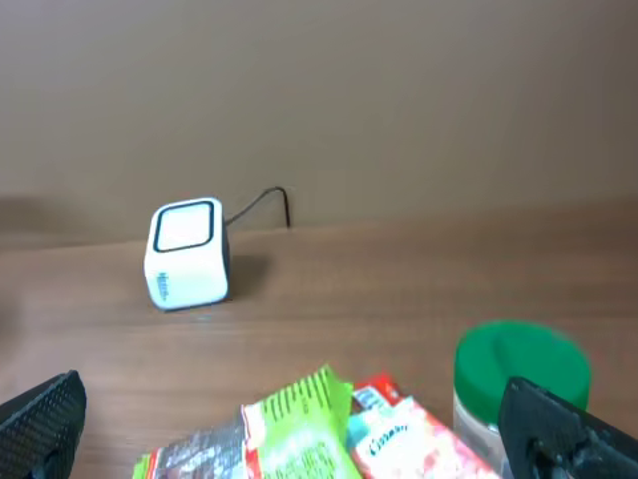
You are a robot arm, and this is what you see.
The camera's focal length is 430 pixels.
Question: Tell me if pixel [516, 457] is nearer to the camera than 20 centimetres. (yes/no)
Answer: Yes

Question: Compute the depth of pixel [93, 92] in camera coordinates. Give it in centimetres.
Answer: 58.1 centimetres

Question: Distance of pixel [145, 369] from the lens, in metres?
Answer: 0.397 metres

